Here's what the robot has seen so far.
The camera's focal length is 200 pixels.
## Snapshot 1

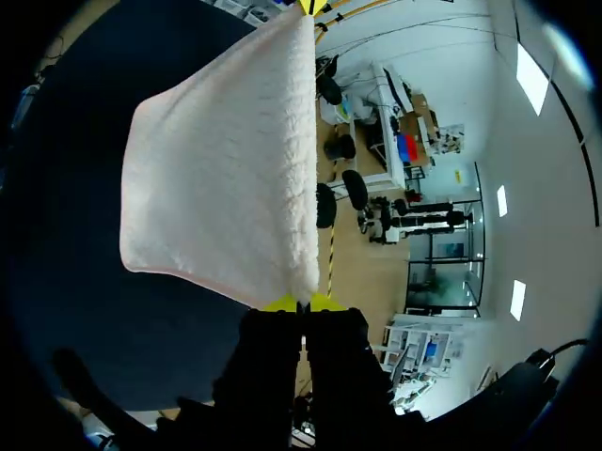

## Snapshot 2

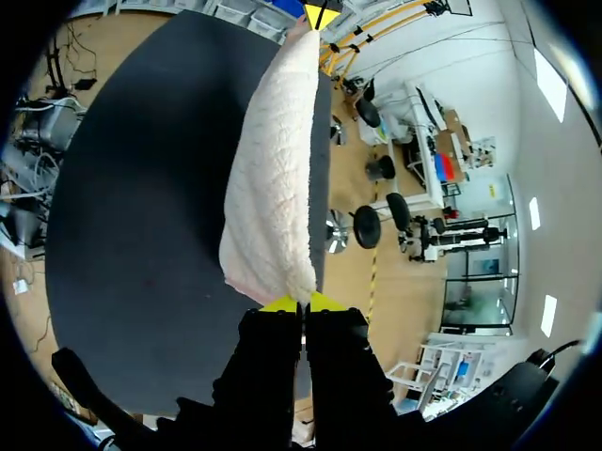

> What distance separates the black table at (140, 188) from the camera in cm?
~27 cm.
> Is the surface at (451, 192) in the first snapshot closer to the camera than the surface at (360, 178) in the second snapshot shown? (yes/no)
No.
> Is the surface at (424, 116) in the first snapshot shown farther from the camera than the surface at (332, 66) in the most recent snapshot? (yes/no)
Yes.
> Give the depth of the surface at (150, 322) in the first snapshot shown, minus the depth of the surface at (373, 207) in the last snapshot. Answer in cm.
-154 cm.
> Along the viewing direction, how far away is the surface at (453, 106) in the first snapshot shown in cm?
~188 cm.
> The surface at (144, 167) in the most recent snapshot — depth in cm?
~28 cm.
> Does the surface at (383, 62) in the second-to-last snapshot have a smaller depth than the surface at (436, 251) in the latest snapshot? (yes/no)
Yes.
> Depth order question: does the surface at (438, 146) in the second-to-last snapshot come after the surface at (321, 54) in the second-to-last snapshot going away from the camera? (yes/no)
Yes.
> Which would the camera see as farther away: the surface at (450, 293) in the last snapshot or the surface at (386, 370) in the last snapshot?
The surface at (450, 293) in the last snapshot.
